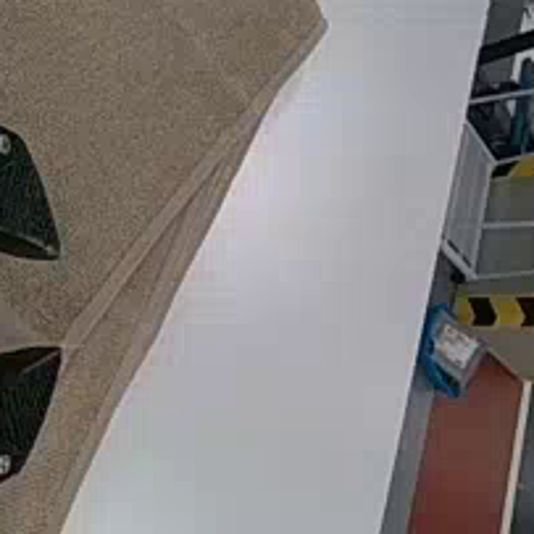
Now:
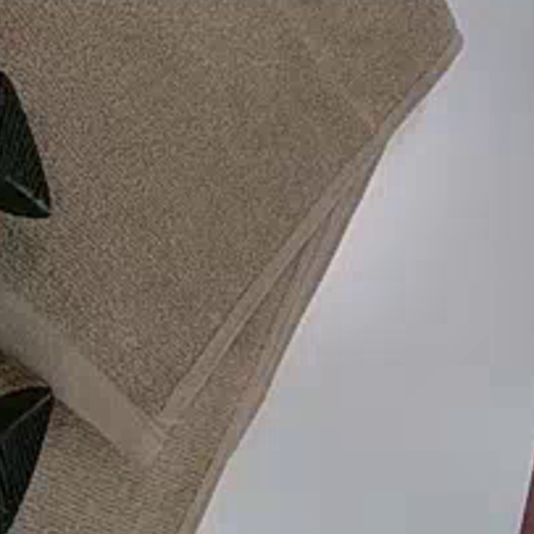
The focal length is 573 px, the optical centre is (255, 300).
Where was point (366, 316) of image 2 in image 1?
[249, 267]
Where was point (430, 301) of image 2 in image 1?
[307, 254]
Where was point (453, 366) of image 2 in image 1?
[330, 311]
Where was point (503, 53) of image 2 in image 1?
[372, 38]
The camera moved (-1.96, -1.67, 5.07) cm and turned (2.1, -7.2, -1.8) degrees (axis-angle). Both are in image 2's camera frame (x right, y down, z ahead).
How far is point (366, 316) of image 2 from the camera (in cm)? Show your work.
Match in image 1: (249, 267)
Lens distortion: small
With the camera's turn undone = (249, 267) rotated by (-2.1, 7.2, 1.8) degrees = (322, 289)
Parallax in x = 322 - 366 = -44 px
Pixels from centre = 322 - 255 = 67 px
Depth = (focal length * move right - pixels from centre * move ahead) / parallax = (573 * (-1.96) - 67 * 5.07) / (-44) = (-1123.08 - 339.69) / (-44) = -1462.77 / (-44) = 33.2 cm
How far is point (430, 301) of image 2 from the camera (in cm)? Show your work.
Match in image 1: (307, 254)
Lens distortion: small
With the camera's turn undone = (307, 254) rotated by (-2.1, 7.2, 1.8) degrees = (382, 277)
Parallax in x = 382 - 430 = -48 px
Pixels from centre = 382 - 255 = 127 px
Depth = (focal length * move right - pixels from centre * move ahead) / parallax = (573 * (-1.96) - 127 * 5.07) / (-48) = (-1123.08 - 643.89) / (-48) = -1766.97 / (-48) = 36.8 cm
